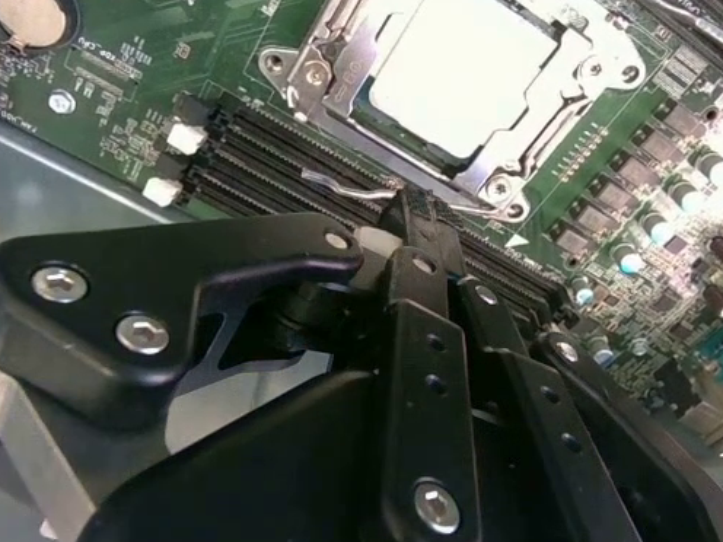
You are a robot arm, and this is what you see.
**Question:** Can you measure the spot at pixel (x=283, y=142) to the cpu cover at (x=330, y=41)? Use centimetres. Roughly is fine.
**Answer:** Straight line: 4cm.

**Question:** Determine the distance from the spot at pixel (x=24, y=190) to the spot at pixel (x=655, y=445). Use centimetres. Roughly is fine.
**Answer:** About 18cm apart.

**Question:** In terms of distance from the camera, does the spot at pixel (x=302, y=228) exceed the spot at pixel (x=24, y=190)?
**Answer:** no

